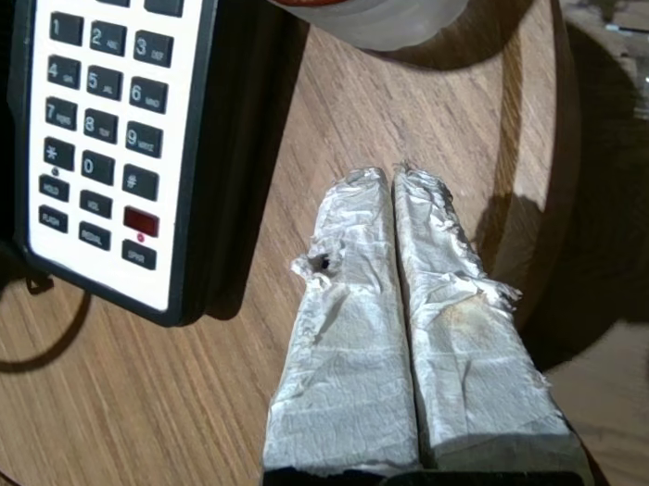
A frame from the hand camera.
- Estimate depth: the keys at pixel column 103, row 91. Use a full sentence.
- As far as I can tell, the keys at pixel column 103, row 91 are 20.8 centimetres from the camera.
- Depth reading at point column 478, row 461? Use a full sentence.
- The camera depth at point column 478, row 461 is 7.0 centimetres.
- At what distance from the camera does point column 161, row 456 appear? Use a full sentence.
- Along the camera's viewing axis, point column 161, row 456 is 26.7 centimetres out.
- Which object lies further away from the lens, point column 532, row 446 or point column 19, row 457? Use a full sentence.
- Ranking point column 532, row 446 and point column 19, row 457 by depth, the farther comes out as point column 19, row 457.
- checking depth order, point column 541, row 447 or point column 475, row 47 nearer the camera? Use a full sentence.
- Looking at point column 541, row 447 and point column 475, row 47, what sits nearer the lens is point column 541, row 447.
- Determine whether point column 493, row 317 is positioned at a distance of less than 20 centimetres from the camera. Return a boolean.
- True
